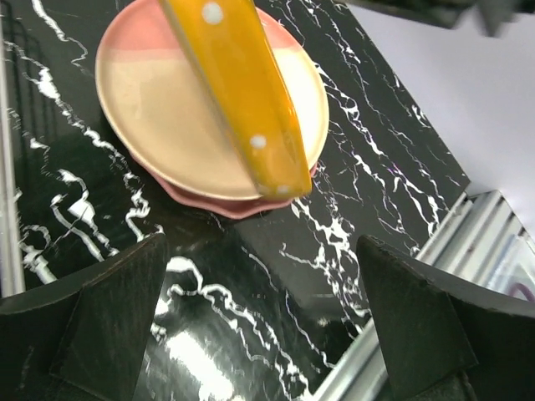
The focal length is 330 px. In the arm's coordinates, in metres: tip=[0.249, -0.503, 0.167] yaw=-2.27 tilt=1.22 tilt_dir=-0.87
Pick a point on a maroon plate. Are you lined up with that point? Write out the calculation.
Maroon plate: at (217, 205)
Spot straight below the gripper: (191, 274)
Gap right in the image: about 0.011 m
Gap up in the image: about 0.055 m
Image right, in the arm's axes = (cos(yaw), sin(yaw)) = (cos(-2.27), sin(-2.27)) = (-0.644, -0.765)
Image up, in the arm's axes = (-sin(yaw), cos(yaw)) = (0.765, -0.644)
Move = gap right * image right + gap up * image up = 0.011 * (-0.644, -0.765) + 0.055 * (0.765, -0.644) = (0.035, -0.044) m
Target = tip + move = (0.249, -0.503) + (0.035, -0.044) = (0.284, -0.547) m
Length of the move = sqrt(0.035^2 + (-0.044)^2) = 0.056 m
Lined up (within 0.02 m)? 0.056 >= 0.02, so no
